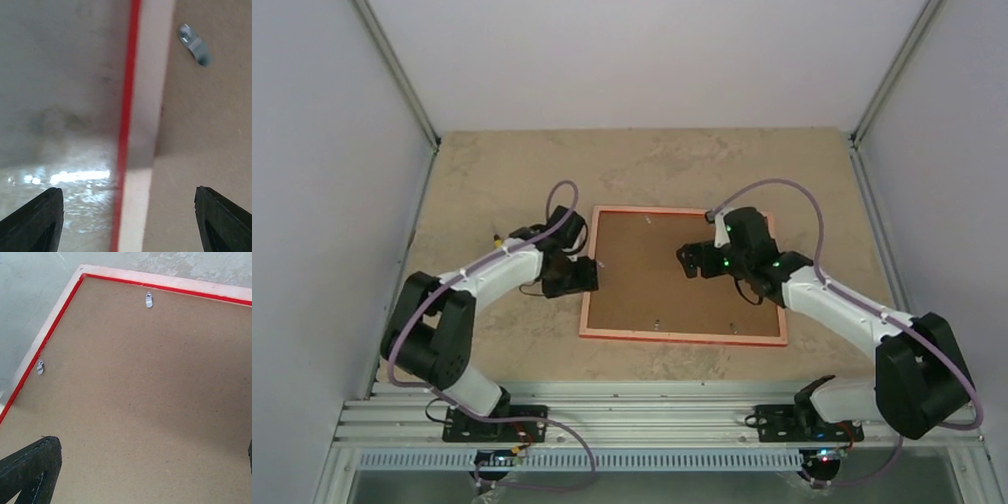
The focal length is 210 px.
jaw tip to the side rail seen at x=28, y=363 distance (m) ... 0.25
